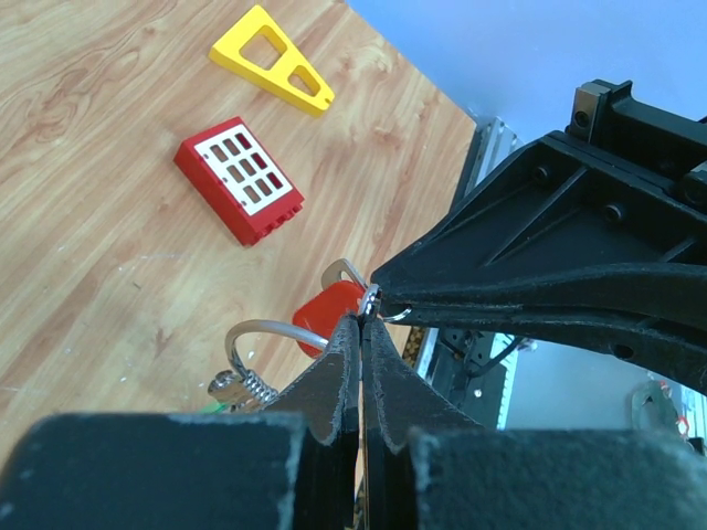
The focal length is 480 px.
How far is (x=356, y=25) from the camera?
0.63 m

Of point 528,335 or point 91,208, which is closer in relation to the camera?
point 528,335

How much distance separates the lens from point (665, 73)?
0.61 meters

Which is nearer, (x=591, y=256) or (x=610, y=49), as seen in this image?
(x=591, y=256)

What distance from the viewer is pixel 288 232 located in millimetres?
457

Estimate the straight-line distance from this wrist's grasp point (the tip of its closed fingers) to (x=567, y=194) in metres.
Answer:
0.08

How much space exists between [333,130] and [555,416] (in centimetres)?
43.2

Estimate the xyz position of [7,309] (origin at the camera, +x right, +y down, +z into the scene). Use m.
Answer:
(-0.226, 0.029, 0.315)

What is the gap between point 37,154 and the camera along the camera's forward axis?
35.8cm

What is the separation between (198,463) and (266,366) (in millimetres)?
379

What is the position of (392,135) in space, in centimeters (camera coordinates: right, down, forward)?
(4.9, -16.1, 59.2)

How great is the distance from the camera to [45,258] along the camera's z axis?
0.34 metres

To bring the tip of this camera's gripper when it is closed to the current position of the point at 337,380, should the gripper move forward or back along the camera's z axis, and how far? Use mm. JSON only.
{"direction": "back", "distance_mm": 54}

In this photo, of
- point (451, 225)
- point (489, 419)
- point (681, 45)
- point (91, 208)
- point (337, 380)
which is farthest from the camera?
point (681, 45)

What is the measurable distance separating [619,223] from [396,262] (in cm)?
7.3

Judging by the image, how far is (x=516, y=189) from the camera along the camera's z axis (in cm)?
17.0

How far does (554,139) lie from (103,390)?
0.32 m

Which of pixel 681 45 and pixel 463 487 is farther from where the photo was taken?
pixel 681 45

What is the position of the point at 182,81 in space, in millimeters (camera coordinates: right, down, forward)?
(-160, -172, 451)

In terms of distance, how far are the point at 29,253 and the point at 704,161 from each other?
0.38m

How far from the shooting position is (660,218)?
0.14 m

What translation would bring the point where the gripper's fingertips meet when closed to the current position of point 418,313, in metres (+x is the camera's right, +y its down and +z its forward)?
(0.019, -0.003, 0.009)

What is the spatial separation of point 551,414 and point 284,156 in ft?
1.43

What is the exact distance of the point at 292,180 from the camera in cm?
48.0

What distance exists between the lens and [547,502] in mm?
30

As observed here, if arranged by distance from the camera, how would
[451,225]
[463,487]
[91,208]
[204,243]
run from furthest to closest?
[204,243] > [91,208] > [451,225] > [463,487]

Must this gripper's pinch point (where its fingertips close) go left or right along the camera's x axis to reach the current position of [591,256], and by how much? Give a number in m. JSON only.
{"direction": "right", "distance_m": 0.071}
